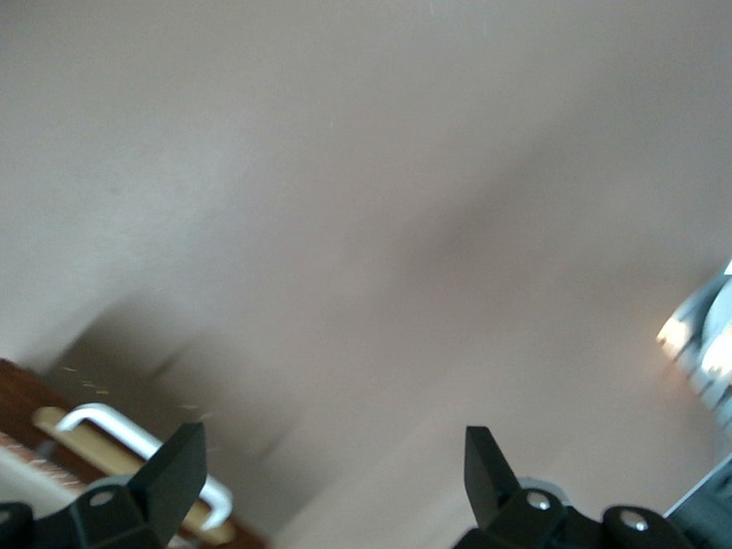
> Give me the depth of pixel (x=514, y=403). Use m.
0.617 m.
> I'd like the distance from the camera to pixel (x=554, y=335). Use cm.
60.5 cm.
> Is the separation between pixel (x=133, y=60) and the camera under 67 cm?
Yes.
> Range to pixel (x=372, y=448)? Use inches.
23.7 in.
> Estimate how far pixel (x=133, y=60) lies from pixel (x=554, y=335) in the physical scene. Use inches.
24.0 in.
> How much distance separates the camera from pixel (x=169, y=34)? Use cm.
46.7 cm.
